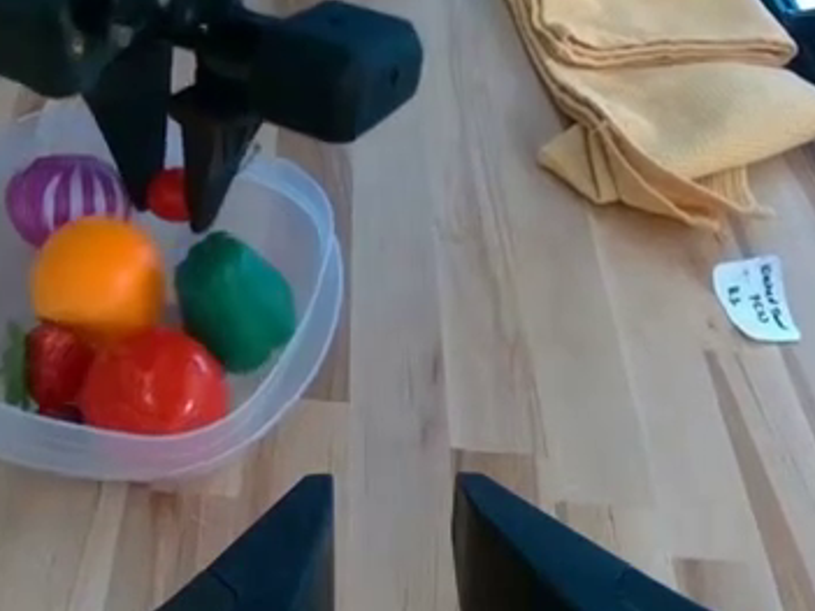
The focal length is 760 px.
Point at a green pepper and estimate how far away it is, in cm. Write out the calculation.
Pixel: (233, 289)
Edge pixels: (186, 258), (279, 345)
Apparent span = √((279 − 186)² + (345 − 258)²) = 127 px
Actual span ≈ 5.0 cm
Depth = focal length × actual span ÷ apparent span = 760 × 5.0 ÷ 127 = 29.9 cm
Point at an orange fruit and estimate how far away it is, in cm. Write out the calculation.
Pixel: (98, 266)
Edge pixels: (31, 278), (163, 278)
Apparent span = 163 − 31 = 132 px
Actual span ≈ 4.9 cm
Depth = focal length × actual span ÷ apparent span = 760 × 4.9 ÷ 132 = 28.2 cm
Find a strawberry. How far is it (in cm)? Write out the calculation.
Pixel: (56, 351)
Edge pixels: (25, 363), (82, 378)
Apparent span = √((82 − 25)² + (378 − 363)²) = 59 px
Actual span ≈ 2.2 cm
Depth = focal length × actual span ÷ apparent span = 760 × 2.2 ÷ 59 = 28.3 cm
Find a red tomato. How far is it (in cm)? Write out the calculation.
Pixel: (156, 377)
Edge pixels: (87, 381), (224, 381)
Apparent span = 224 − 87 = 137 px
Actual span ≈ 5.1 cm
Depth = focal length × actual span ÷ apparent span = 760 × 5.1 ÷ 137 = 28.3 cm
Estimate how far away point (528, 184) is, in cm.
43.2
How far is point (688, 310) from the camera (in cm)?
39.1
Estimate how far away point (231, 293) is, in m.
0.290
